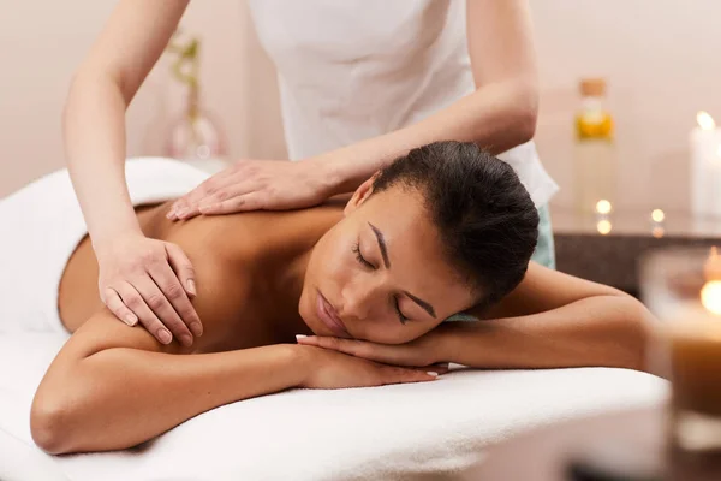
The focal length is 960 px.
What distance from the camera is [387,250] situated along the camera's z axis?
4.42 ft

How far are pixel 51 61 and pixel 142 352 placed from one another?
245 cm

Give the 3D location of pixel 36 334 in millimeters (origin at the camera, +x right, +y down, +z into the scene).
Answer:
(-632, 184, 1864)

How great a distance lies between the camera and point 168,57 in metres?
3.85

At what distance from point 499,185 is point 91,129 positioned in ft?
2.39

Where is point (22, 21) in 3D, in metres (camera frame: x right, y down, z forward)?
(-1.19, -0.77, 3.36)

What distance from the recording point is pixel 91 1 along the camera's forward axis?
11.7 ft

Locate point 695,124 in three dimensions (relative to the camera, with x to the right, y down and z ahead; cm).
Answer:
(109, -38, 311)

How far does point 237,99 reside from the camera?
412cm

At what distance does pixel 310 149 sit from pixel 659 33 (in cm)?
160

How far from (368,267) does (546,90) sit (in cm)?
217

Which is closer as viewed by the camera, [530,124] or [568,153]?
[530,124]

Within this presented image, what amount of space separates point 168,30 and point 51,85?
1.77 m

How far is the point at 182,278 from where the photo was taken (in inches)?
56.0

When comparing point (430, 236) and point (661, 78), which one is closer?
point (430, 236)

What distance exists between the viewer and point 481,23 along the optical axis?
1696 millimetres

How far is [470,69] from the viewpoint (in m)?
1.95

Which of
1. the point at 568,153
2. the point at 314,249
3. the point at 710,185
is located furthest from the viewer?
the point at 568,153

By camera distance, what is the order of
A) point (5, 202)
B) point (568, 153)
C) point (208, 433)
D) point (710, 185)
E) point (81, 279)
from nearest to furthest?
point (208, 433), point (81, 279), point (5, 202), point (710, 185), point (568, 153)

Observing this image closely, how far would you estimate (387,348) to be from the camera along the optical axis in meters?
1.42

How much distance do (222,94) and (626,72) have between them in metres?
1.72

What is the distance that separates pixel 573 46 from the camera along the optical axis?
3.29m

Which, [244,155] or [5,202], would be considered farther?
[244,155]
